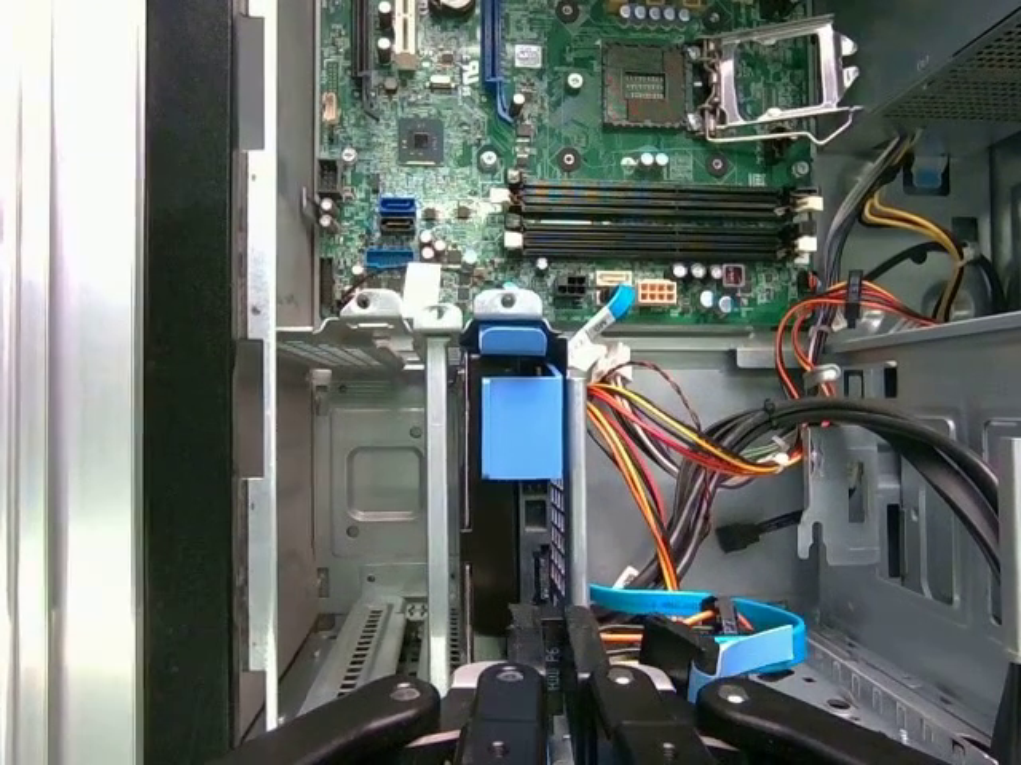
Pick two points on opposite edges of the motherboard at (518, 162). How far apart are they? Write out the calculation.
Actual span ~ 24.3 cm
Edges: (318, 162), (811, 162)
Span in the image = 811 - 318 = 493 px
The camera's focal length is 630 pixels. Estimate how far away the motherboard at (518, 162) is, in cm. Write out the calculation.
Depth = focal length * actual span / span in the image = 630 * 24.3 / 493 = 31.1 cm
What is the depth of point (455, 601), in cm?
16.2
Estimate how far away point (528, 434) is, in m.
0.161
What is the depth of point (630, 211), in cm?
30.4
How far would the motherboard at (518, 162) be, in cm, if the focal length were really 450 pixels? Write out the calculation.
Depth = focal length * actual span / span in the image = 450 * 24.3 / 493 = 22.2 cm
